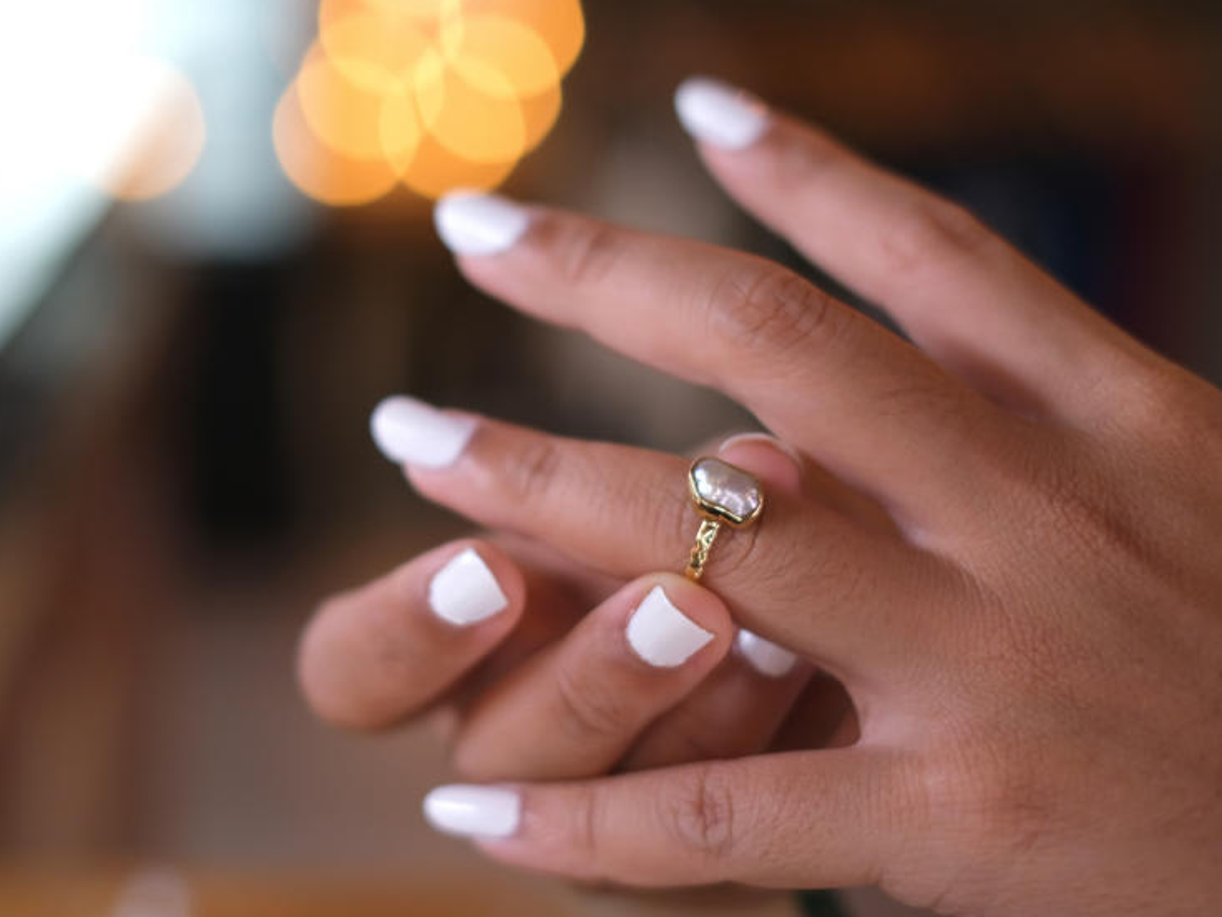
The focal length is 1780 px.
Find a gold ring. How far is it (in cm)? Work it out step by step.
Pixel: (719, 505)
Edges: (696, 580), (731, 465)
Apparent span = sqrt((731 - 696)^2 + (580 - 465)^2) = 120 px
Physical span ≈ 1.7 cm
Depth = focal length * physical span / apparent span = 1780 * 1.7 / 120 = 25.2 cm
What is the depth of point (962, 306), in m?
0.287
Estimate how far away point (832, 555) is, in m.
0.249
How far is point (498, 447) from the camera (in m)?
0.277
